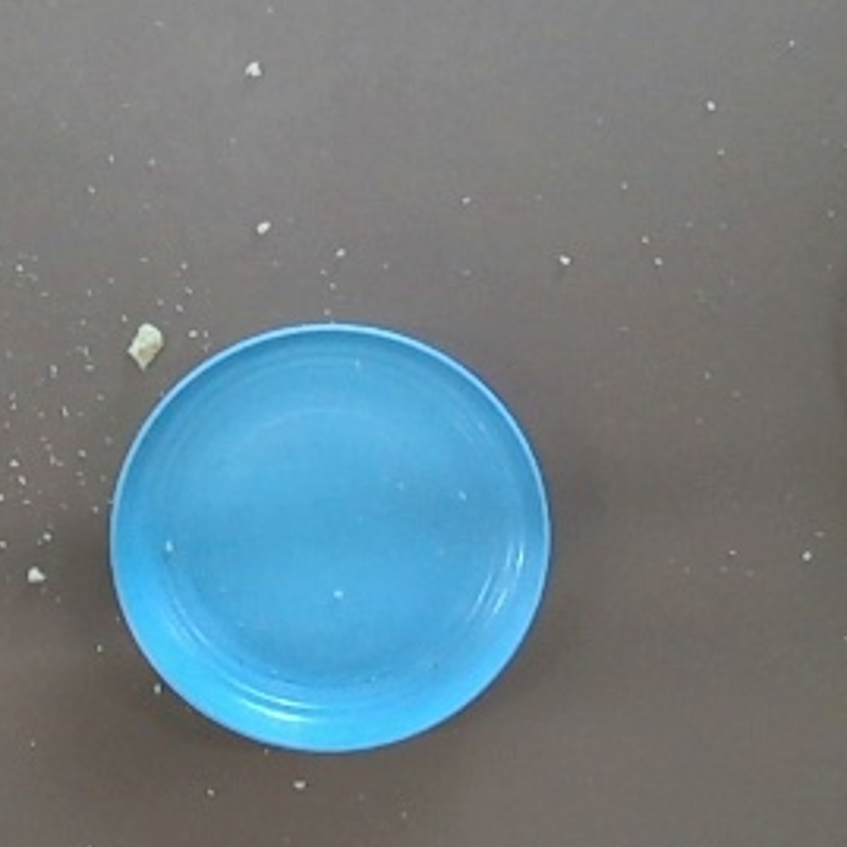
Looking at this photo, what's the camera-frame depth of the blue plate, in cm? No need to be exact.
56
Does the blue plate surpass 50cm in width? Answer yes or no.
no
